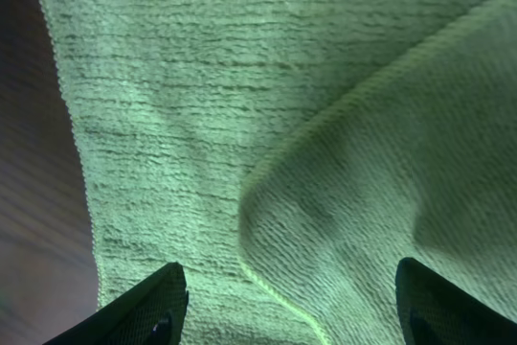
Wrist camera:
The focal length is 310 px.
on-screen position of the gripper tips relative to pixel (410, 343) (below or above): above
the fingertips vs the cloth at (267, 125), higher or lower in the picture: lower
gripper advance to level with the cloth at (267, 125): 3.6 centimeters
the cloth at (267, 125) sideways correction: left 0.6 centimeters
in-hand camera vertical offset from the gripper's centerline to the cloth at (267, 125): up 4.0 centimeters
